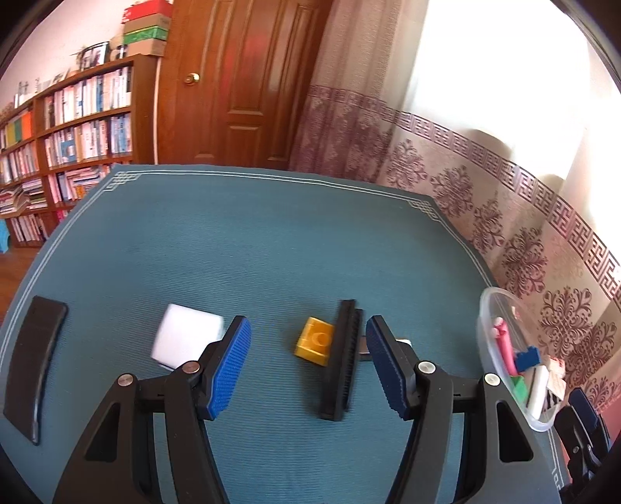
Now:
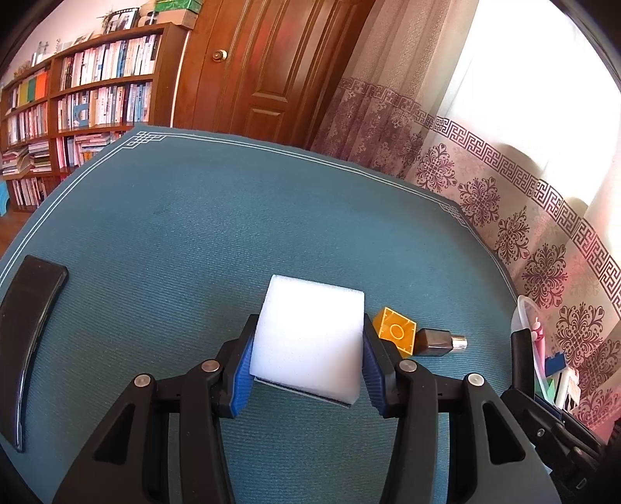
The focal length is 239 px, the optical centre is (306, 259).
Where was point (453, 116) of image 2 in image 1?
[416, 109]
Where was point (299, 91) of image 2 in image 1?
[273, 103]
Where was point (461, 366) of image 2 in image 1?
hidden
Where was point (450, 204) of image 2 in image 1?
[421, 199]
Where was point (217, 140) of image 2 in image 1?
[188, 172]
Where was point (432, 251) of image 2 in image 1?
[388, 253]
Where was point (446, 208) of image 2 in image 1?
[417, 205]
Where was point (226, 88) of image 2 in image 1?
[202, 110]
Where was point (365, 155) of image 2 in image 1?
[337, 160]
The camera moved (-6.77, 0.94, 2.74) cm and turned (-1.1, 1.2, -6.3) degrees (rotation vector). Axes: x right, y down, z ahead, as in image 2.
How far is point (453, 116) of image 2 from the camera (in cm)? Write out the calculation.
Same point in image 1: (416, 109)
Lens distortion: too large to triangulate
Depth ≈ 42.9 cm
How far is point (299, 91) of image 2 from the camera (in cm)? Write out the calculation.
Same point in image 1: (273, 103)
Lens distortion: too large to triangulate
Depth ≈ 99.4 cm
